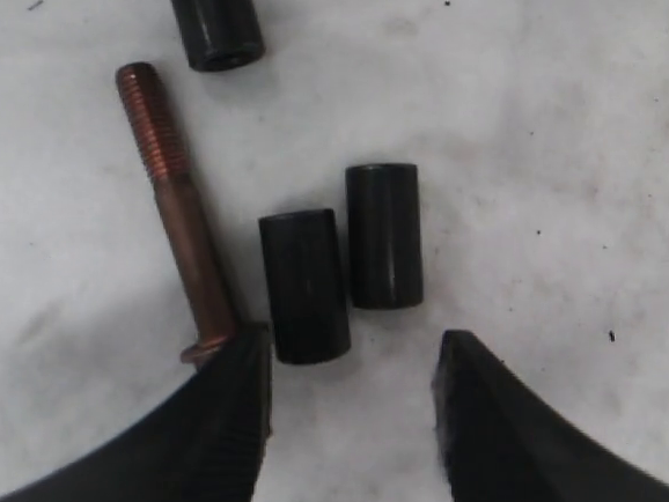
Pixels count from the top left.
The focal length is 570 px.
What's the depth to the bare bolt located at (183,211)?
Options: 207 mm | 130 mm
130 mm
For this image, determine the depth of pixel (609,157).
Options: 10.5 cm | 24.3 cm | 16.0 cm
16.0 cm
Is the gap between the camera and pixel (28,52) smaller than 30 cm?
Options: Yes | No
Yes
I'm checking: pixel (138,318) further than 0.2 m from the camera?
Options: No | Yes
No
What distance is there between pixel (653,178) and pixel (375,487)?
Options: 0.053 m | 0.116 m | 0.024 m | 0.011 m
0.116 m
